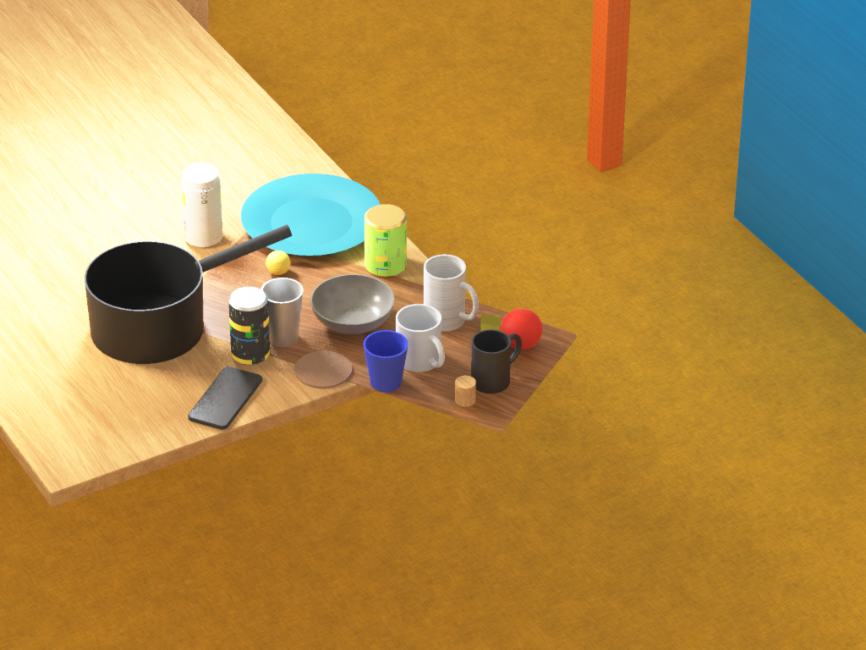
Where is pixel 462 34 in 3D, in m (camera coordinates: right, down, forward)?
(0.071, -0.705, 7.303)

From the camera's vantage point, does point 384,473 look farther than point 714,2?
No

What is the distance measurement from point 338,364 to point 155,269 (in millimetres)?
380

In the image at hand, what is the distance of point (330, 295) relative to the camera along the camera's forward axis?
521.1cm

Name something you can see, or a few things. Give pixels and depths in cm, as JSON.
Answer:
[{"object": "cup", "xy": [386, 359], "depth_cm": 497.8}, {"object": "pot", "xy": [154, 297], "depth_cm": 523.3}]

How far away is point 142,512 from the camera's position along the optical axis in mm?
5901

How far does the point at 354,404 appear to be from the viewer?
20.241 feet

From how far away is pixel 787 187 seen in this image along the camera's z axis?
645.8 cm

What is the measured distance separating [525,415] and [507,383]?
3.642 feet

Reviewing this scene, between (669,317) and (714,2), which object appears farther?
(714,2)

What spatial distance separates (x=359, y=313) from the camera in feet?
17.06

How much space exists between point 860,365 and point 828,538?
0.56 m

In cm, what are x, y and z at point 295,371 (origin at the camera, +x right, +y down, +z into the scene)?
(-23.1, 7.9, 506.9)

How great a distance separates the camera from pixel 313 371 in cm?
507.0

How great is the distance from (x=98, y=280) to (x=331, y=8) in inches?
93.04

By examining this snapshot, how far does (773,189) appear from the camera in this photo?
651.2 cm

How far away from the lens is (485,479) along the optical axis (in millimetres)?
5985
